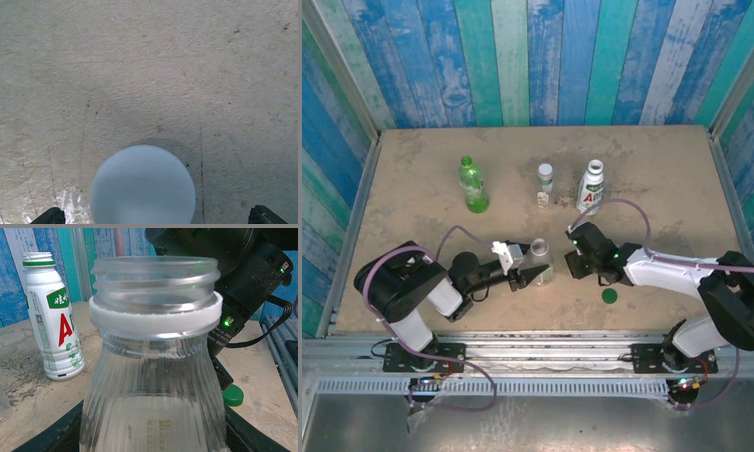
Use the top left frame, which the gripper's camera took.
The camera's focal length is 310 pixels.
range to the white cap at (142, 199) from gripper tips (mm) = 17
